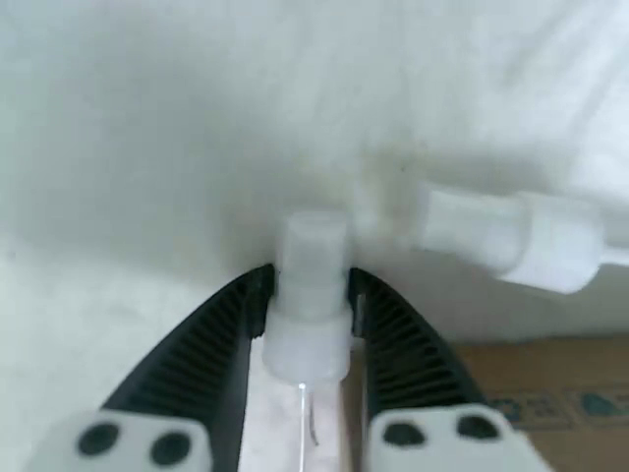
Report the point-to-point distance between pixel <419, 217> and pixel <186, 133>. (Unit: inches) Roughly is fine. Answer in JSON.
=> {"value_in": 3}
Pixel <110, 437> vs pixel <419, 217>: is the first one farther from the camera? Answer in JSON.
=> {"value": false}
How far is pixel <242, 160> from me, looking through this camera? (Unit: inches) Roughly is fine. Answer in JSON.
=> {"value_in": 5}
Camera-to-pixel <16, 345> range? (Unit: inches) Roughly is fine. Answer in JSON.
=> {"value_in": 6}
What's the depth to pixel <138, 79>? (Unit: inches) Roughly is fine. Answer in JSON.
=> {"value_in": 5}
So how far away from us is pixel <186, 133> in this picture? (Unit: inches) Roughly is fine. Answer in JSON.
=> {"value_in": 5}
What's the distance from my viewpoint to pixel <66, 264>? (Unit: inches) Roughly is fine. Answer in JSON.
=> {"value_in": 5}
